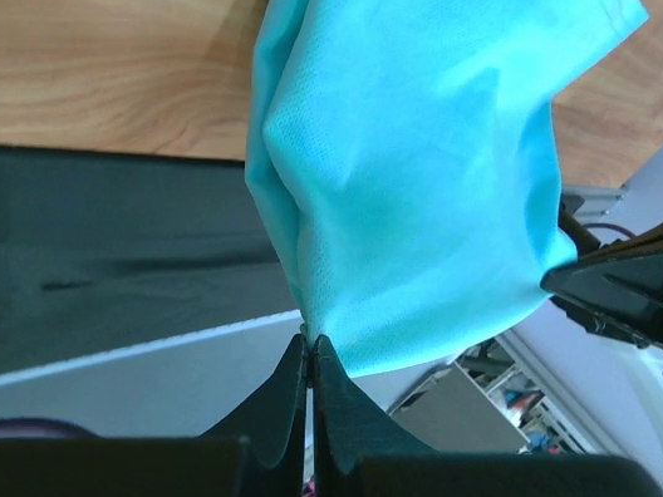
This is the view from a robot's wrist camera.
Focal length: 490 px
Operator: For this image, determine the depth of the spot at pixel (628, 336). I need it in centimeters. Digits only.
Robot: 45
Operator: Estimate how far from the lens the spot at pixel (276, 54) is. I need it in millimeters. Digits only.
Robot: 160
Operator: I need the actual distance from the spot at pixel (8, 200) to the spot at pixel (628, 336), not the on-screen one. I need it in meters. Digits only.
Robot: 0.48
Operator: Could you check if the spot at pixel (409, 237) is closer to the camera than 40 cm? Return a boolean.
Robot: True
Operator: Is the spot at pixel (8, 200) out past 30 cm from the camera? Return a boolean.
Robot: False
